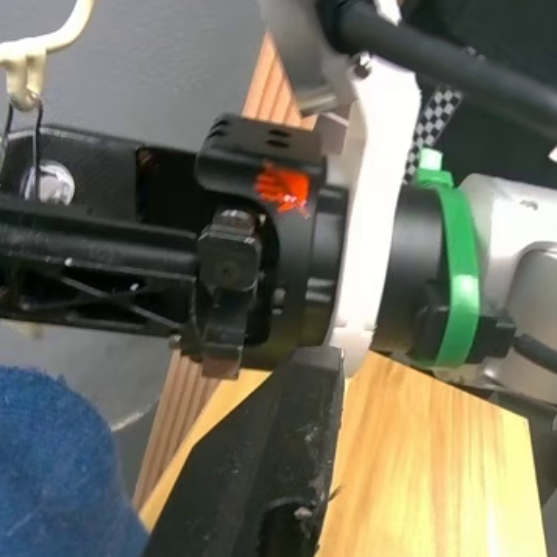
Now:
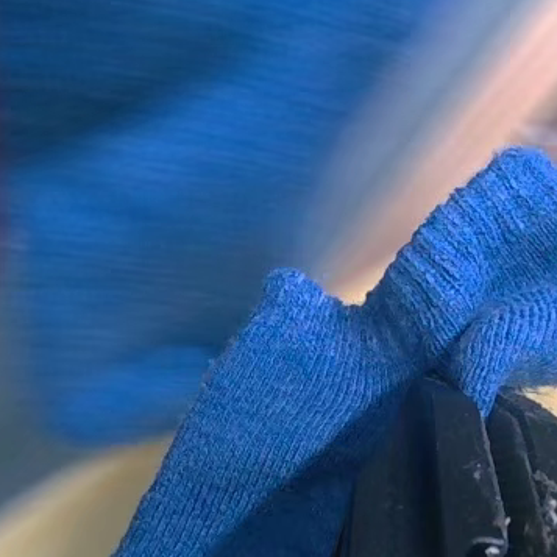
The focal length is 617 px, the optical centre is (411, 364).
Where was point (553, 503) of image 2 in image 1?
on the gripper
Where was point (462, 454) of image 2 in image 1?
on the gripper
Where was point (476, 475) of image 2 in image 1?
on the gripper
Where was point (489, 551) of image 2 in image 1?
on the gripper
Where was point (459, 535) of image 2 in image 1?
on the gripper
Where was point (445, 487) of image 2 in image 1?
on the gripper
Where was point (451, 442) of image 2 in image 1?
on the gripper
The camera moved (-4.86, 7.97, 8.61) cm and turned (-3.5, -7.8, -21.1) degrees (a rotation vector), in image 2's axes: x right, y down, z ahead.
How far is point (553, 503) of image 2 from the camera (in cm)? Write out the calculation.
Same point in image 1: it moves with the camera, so can't triangulate
Depth ≈ 6.8 cm
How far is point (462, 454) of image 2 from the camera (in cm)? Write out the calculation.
Same point in image 1: it moves with the camera, so can't triangulate
Depth ≈ 6.7 cm
